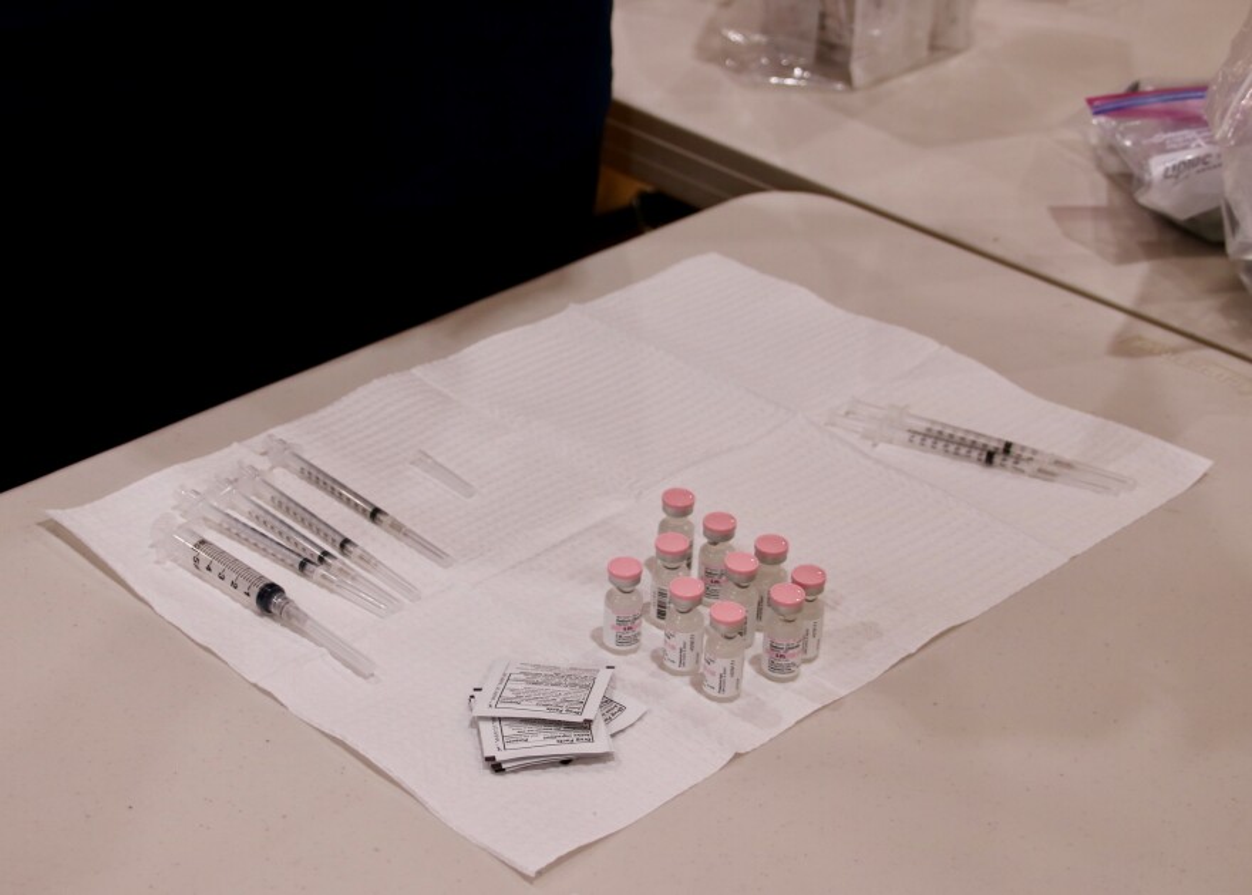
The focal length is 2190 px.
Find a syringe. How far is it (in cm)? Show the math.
Location: (972, 447)
Edges: (833, 413), (1131, 487)
Size in the image = sqrt((1131 - 833)^2 + (487 - 413)^2) = 307 px
Physical size: about 13.2 cm
Distance from the camera = focal length * physical size / size in the image = 2190 * 13.2 / 307 = 94.2 cm
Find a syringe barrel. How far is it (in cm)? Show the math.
Location: (215, 565)
Edges: (154, 527), (273, 601)
Size in the image = sqrt((273 - 154)^2 + (601 - 527)^2) = 140 px
Physical size: about 5.4 cm
Distance from the camera = focal length * physical size / size in the image = 2190 * 5.4 / 140 = 84.5 cm
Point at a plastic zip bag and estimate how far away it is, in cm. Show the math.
Location: (1163, 154)
Edges: (1114, 94), (1222, 241)
Size in the image = sqrt((1222 - 1114)^2 + (241 - 94)^2) = 182 px
Physical size: about 9.2 cm
Distance from the camera = focal length * physical size / size in the image = 2190 * 9.2 / 182 = 110.7 cm
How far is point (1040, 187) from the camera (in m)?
1.14
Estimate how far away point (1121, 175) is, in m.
1.15
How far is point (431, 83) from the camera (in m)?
1.04
